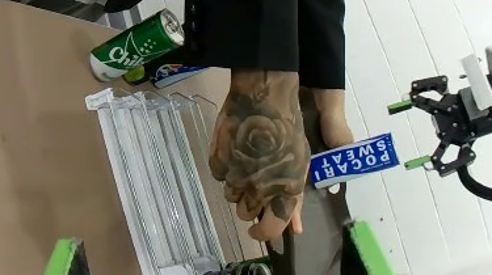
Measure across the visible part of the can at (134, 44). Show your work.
Actual span ≈ 4.7 cm
Opposite edges: (127, 30), (144, 63)
Span in pixels = √((144 − 127)² + (63 − 30)²) = 37 px
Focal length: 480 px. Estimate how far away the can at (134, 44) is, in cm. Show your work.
Distance = focal length × actual span / span in pixels = 480 × 4.7 / 37 = 61.0 cm
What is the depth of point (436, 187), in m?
1.913
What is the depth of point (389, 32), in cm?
204.0
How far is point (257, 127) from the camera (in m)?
0.421
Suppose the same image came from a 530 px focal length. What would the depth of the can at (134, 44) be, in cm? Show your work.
Distance = focal length × actual span / span in pixels = 530 × 4.7 / 37 = 67.3 cm
